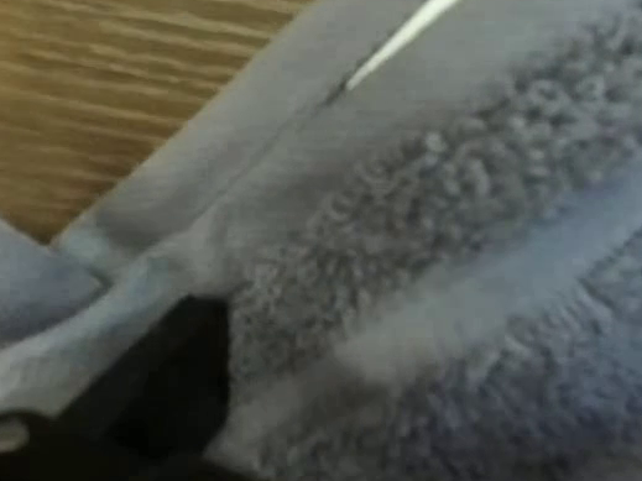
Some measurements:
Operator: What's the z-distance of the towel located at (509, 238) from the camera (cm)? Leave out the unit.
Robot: 14.6
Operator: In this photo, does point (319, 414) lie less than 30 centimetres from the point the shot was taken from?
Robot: Yes.
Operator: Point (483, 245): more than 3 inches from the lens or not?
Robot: Yes.
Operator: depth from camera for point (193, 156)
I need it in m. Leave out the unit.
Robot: 0.152
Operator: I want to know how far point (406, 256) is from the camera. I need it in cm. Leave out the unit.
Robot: 14.8
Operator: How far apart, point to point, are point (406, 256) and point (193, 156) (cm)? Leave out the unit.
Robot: 3.9
